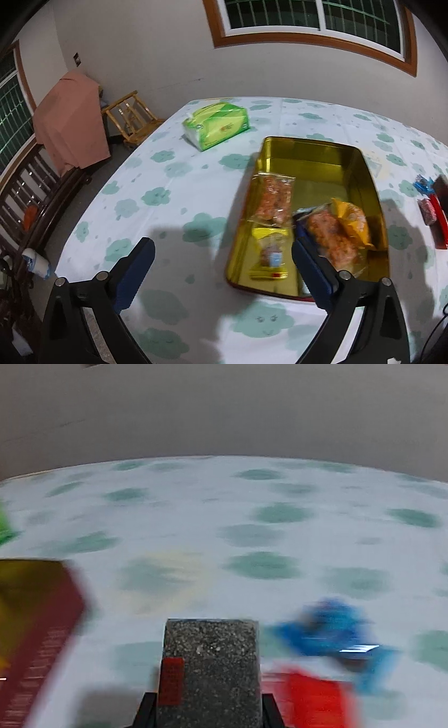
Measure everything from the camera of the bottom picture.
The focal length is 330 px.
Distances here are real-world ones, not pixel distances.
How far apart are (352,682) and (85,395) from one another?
138.4cm

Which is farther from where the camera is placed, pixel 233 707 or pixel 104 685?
pixel 104 685

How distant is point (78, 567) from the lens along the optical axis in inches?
13.46

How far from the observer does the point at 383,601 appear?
0.867ft

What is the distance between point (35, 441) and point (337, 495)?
1461 mm

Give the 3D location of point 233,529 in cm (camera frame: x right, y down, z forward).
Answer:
(1.1, -1.8, 36.6)

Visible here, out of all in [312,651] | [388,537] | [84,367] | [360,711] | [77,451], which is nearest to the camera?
[360,711]

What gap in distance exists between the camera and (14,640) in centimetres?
26.1

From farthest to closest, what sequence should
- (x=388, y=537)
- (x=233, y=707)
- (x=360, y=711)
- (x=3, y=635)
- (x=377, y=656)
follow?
1. (x=388, y=537)
2. (x=3, y=635)
3. (x=377, y=656)
4. (x=360, y=711)
5. (x=233, y=707)

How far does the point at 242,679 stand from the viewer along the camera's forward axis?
0.100m

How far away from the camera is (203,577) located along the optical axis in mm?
307

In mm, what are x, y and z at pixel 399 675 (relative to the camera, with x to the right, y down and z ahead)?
(133, 89, 204)

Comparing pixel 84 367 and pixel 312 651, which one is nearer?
pixel 312 651

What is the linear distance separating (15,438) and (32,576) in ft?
4.833

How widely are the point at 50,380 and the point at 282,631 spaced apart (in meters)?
1.447

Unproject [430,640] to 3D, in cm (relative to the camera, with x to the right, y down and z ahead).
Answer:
(17.4, 6.9, 22.4)

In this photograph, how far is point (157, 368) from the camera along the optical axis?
106.9 centimetres

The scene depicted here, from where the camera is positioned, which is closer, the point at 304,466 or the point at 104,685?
the point at 104,685

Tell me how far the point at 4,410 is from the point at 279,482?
153.9 cm

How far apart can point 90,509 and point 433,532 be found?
1.523ft

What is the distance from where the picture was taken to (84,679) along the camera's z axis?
0.733ft

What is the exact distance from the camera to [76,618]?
26.7 centimetres

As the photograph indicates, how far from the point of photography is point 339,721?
0.166 meters
